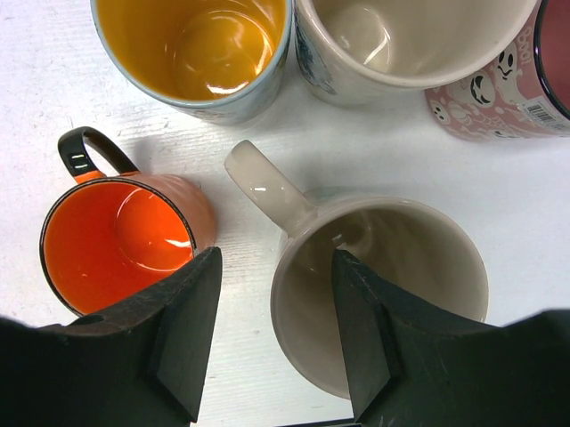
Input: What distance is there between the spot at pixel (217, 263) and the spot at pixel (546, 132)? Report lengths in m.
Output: Somewhere around 0.178 metres.
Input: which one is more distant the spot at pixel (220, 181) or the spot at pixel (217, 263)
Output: Farther: the spot at pixel (220, 181)
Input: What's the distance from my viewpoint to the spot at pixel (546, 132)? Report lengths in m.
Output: 0.179 metres or so.
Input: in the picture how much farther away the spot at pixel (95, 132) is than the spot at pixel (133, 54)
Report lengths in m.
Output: About 0.045 metres further away.
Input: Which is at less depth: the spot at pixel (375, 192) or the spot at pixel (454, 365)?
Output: Pretty sure it's the spot at pixel (454, 365).
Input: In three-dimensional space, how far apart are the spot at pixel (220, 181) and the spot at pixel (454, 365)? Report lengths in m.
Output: Estimated: 0.238 metres.
